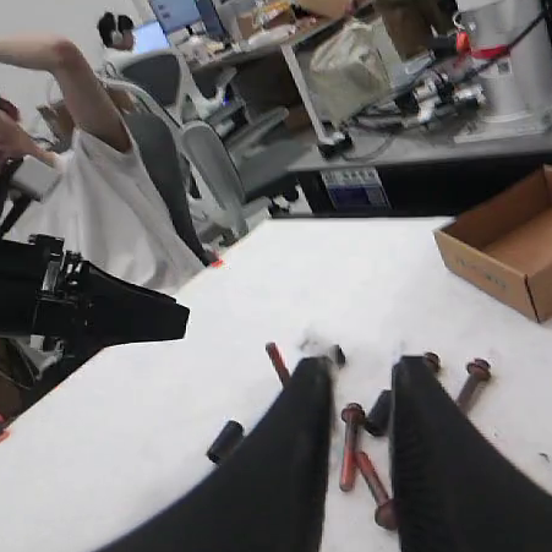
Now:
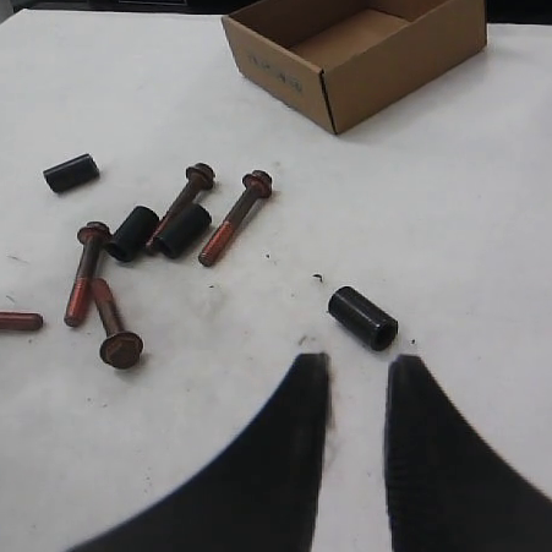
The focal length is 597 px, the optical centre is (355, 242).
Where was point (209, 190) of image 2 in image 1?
[437, 373]
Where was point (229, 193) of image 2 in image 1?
[454, 377]
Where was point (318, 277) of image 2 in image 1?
[544, 456]
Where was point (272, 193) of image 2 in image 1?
[491, 377]
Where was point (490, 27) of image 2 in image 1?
out of view
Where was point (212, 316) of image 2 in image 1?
hidden
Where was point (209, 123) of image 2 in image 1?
[428, 314]
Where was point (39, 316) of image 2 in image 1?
hidden
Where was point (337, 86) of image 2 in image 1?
[538, 285]
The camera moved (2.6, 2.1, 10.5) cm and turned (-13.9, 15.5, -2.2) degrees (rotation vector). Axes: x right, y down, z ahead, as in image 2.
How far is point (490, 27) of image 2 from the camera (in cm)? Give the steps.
Same point in image 1: out of view, so can't triangulate
Estimated depth ≈ 50.1 cm
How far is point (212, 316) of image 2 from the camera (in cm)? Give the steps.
Same point in image 1: hidden, so can't triangulate
Estimated depth ≈ 32.3 cm
